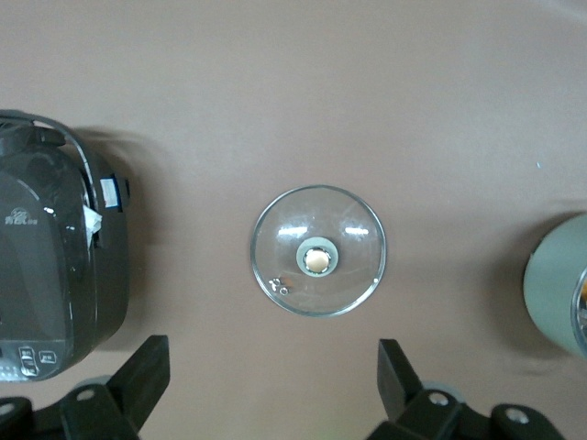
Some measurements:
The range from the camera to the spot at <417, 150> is 60.9 centimetres.
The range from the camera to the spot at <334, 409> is 68.1 centimetres.
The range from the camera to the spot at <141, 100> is 62.1 centimetres.
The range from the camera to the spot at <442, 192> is 61.5 centimetres.
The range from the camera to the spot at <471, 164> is 60.6 centimetres.
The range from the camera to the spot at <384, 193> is 62.1 centimetres.
